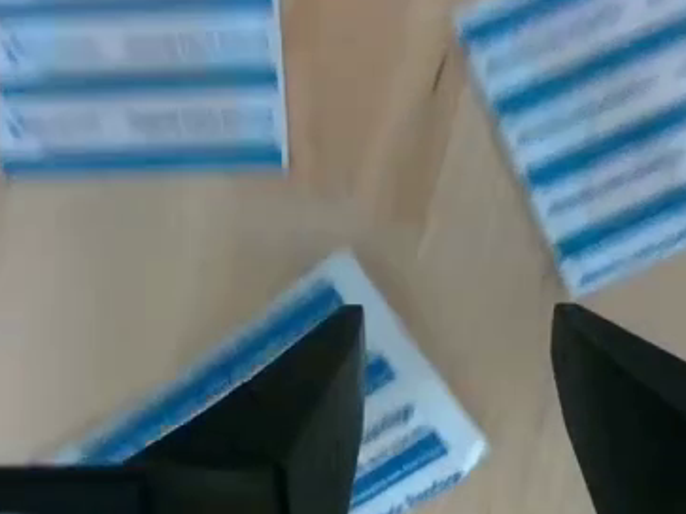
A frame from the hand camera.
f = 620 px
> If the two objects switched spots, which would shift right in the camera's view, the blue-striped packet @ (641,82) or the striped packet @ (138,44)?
The striped packet.
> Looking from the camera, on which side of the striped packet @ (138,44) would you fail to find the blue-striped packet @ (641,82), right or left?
Left.
